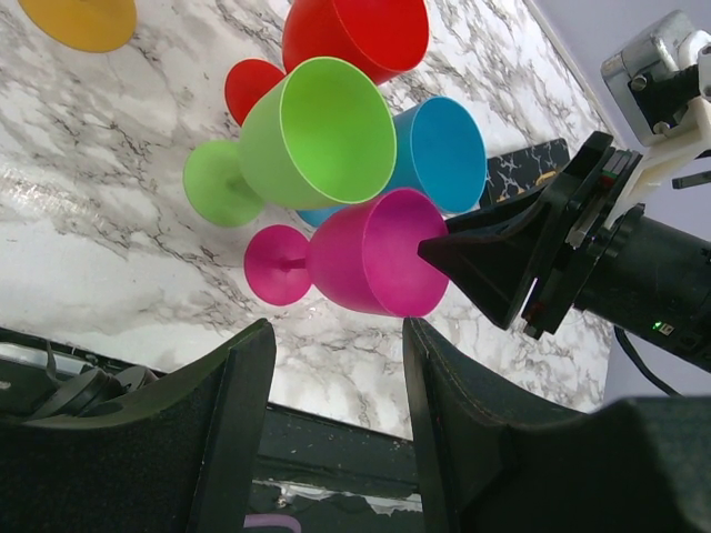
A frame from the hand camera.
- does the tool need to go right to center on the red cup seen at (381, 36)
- Yep
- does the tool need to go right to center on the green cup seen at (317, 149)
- Nope
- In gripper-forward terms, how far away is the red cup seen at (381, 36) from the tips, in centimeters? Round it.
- 25 centimeters or so.
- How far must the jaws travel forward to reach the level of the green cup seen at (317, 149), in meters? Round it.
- Around 0.18 meters to go.
